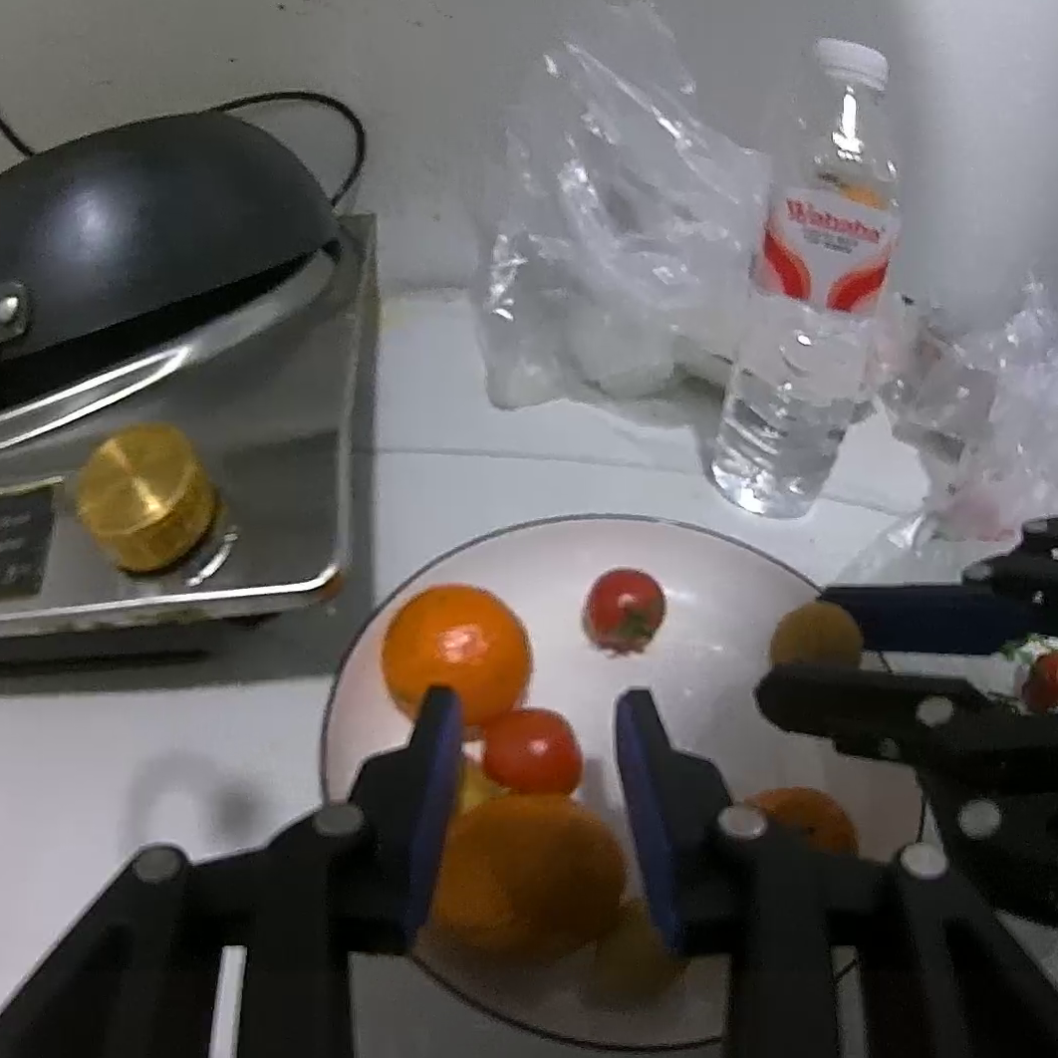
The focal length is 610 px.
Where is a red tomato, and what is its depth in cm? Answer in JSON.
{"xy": [534, 754], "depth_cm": 15.5}
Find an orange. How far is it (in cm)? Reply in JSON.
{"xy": [456, 637], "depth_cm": 16.2}
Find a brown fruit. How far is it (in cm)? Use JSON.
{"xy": [816, 633], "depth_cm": 13.8}
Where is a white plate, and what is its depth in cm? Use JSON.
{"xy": [705, 660], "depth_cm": 21.2}
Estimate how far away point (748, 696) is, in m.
0.201
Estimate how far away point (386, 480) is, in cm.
29.6
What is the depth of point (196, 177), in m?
0.236
